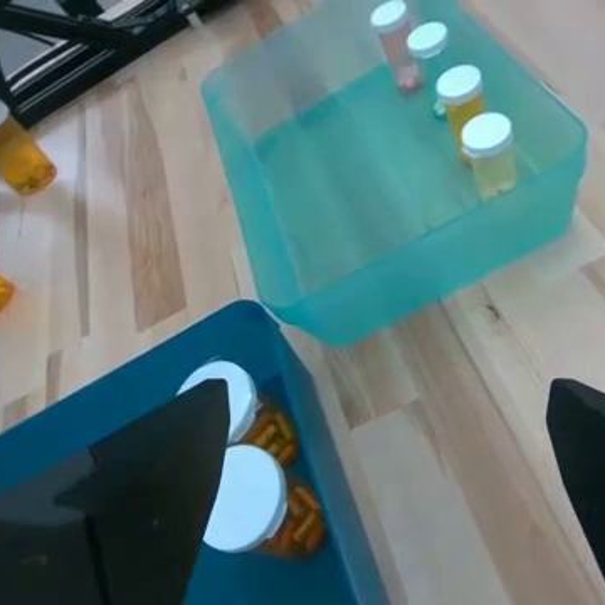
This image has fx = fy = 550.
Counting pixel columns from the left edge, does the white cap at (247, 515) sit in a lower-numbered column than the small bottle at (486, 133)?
yes
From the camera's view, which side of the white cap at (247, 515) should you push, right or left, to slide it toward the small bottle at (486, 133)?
left
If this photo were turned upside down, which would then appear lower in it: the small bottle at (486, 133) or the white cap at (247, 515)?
the small bottle
